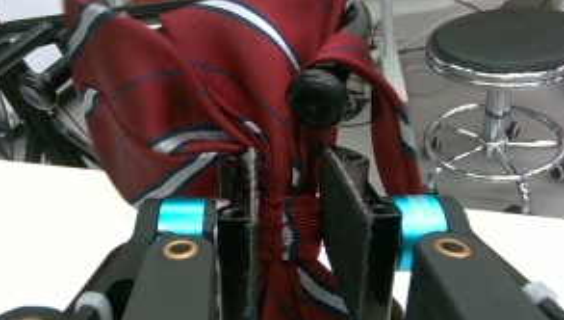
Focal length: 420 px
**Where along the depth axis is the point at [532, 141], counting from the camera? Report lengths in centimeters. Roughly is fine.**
Approximately 118 centimeters.

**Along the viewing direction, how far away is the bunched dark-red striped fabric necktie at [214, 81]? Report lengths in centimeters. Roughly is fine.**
10 centimeters from the camera.

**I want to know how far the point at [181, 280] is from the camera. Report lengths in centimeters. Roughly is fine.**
I'd say 6 centimeters.

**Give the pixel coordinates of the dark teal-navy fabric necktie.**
I can't find the dark teal-navy fabric necktie in this picture.

